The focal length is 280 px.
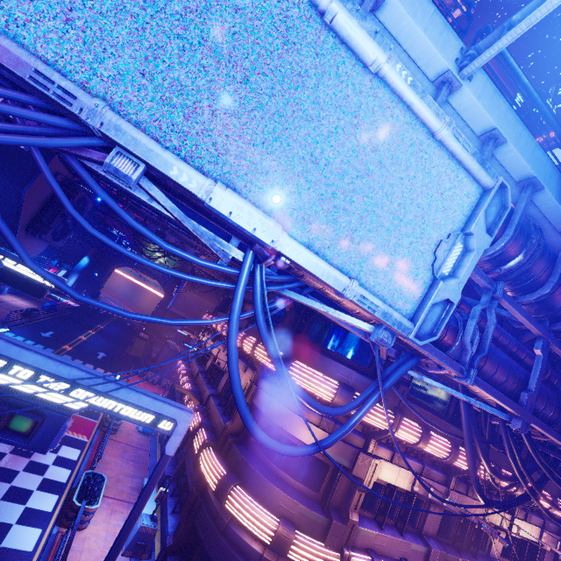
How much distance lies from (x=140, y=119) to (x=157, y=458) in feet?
67.9

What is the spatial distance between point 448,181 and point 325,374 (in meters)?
7.97

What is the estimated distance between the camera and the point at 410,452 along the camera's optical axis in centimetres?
1119

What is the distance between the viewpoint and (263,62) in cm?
340

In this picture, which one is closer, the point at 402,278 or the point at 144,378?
the point at 402,278

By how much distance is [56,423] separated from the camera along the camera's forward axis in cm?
556

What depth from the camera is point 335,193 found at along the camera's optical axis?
154 inches

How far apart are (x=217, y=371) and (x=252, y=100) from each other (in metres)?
19.0

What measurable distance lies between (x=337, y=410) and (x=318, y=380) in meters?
3.92

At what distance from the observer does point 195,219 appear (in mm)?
6066

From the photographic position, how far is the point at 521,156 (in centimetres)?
574

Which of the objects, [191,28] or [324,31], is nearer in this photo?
[191,28]

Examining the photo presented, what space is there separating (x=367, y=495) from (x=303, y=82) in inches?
533

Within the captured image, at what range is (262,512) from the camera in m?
9.09

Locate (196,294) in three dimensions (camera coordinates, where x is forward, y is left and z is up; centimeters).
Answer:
(3816, 1139, -185)

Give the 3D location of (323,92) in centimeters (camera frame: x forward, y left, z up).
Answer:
(368, -57, 247)

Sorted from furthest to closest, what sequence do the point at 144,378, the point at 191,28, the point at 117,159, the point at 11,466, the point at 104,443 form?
the point at 144,378 > the point at 104,443 > the point at 11,466 > the point at 117,159 > the point at 191,28

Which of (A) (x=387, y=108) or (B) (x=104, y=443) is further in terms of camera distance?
(B) (x=104, y=443)

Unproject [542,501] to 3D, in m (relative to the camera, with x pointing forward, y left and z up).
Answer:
(13.42, -12.52, -10.59)

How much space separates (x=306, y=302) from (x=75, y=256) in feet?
225

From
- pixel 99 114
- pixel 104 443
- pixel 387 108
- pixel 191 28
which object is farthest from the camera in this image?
pixel 104 443

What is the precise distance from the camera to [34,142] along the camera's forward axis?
3699mm

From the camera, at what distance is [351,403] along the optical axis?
20.9 feet
